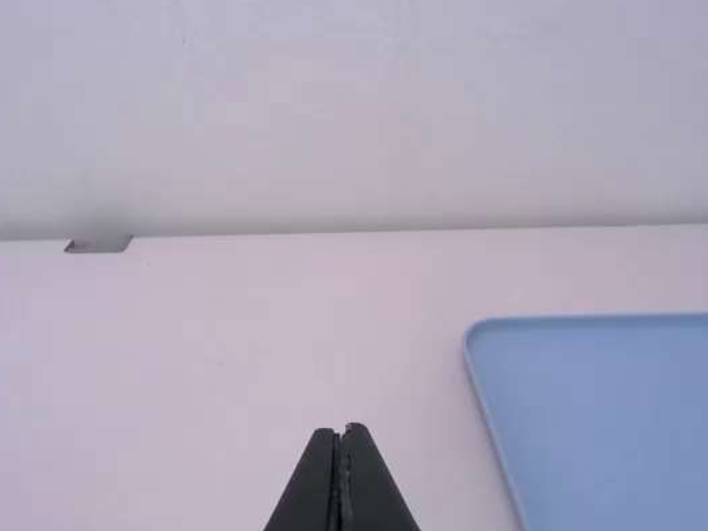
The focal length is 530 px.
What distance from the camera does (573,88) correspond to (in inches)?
21.02

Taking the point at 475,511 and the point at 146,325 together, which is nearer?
the point at 475,511

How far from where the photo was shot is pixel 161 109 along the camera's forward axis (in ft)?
1.722

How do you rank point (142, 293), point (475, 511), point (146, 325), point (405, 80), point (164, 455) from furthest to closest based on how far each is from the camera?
1. point (405, 80)
2. point (142, 293)
3. point (146, 325)
4. point (164, 455)
5. point (475, 511)

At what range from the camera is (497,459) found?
33.0 cm

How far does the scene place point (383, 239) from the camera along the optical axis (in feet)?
1.863

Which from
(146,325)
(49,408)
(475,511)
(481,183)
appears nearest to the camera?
(475,511)

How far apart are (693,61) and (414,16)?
0.280 meters

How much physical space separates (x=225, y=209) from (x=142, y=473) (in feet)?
1.079

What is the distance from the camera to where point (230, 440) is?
0.339 meters

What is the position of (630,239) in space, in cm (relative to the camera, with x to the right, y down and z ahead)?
(29.4, -2.8, 57.4)

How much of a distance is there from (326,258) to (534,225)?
0.818ft

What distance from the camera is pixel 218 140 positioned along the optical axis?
54.4 centimetres

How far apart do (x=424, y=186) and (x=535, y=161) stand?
12.0 cm

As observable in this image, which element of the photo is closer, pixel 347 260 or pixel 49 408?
pixel 49 408

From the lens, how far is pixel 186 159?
0.554 m

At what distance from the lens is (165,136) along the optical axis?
54.0 centimetres

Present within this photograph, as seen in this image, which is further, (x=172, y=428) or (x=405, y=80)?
(x=405, y=80)

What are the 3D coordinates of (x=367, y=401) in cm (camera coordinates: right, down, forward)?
(0.9, 9.4, 37.0)

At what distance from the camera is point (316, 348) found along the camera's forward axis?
0.417m

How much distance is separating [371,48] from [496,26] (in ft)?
0.388

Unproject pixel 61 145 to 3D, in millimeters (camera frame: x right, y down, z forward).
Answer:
(-305, -125, 539)

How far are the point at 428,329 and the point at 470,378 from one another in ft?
0.202
